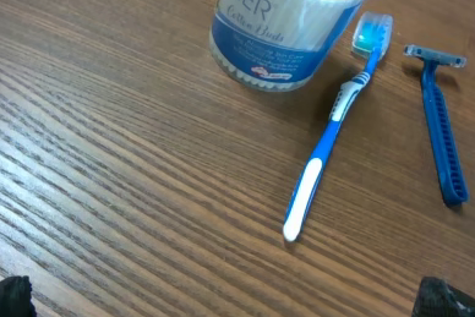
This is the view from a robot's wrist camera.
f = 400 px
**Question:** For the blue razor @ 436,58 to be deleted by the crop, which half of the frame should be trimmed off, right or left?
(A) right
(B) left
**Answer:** A

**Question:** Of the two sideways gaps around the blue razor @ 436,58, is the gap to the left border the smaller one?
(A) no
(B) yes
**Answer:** A

